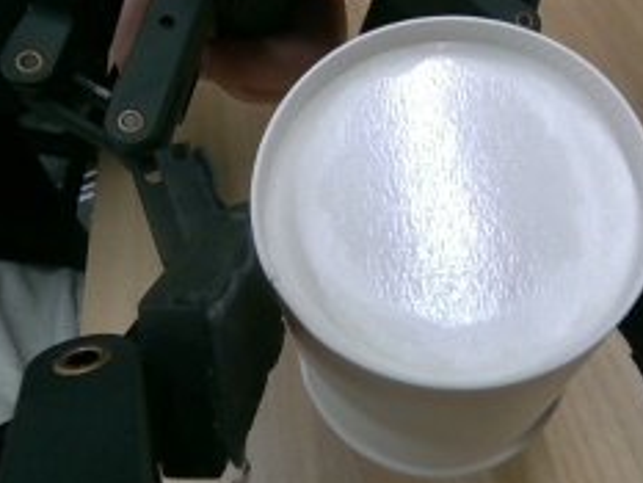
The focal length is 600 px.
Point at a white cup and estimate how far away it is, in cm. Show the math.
Location: (459, 200)
Opposite edges: (277, 114), (593, 345)
Size in pixels = sqrt((593 - 277)^2 + (345 - 114)^2) = 391 px
True size: about 5.5 cm
Distance = focal length * true size / size in pixels = 600 * 5.5 / 391 = 8.4 cm
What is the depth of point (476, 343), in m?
0.08
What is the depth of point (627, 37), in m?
0.29
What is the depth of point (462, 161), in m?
0.09
